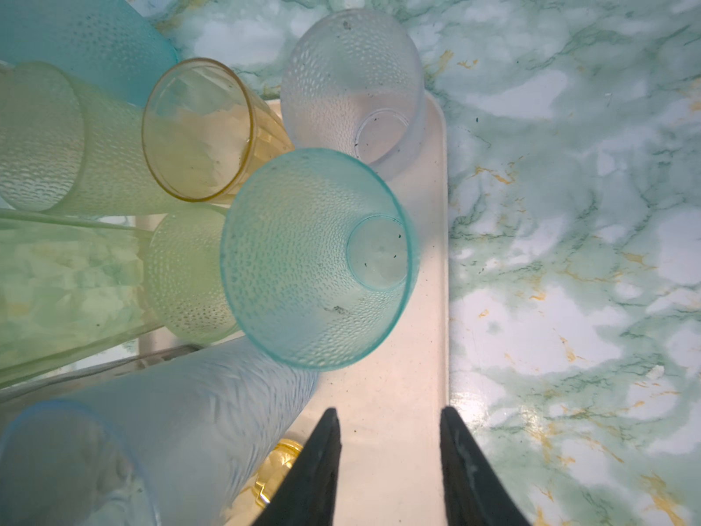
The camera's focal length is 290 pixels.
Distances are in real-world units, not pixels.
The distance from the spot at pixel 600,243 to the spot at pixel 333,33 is 200 mm.
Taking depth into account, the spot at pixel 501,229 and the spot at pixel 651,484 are 183 mm apart.
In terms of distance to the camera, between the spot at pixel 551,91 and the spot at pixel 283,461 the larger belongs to the spot at pixel 283,461.
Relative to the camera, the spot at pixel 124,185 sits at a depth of 198 mm.
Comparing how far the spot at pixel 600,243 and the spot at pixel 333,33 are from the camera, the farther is the spot at pixel 600,243.
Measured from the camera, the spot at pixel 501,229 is 194 mm away.
